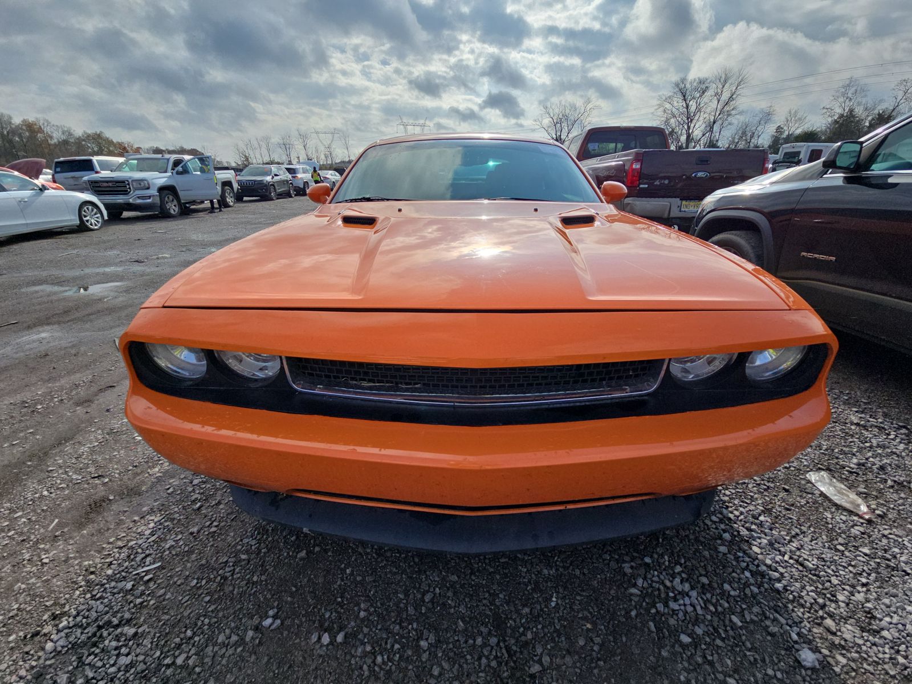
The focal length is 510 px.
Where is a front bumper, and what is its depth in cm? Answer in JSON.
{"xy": [476, 450], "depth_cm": 128.4}
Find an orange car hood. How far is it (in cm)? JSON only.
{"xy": [469, 264], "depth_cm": 153.7}
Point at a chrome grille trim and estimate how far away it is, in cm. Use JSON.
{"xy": [474, 381], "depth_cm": 135.6}
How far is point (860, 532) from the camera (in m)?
1.88
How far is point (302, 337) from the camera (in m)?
1.31
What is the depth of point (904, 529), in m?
1.89
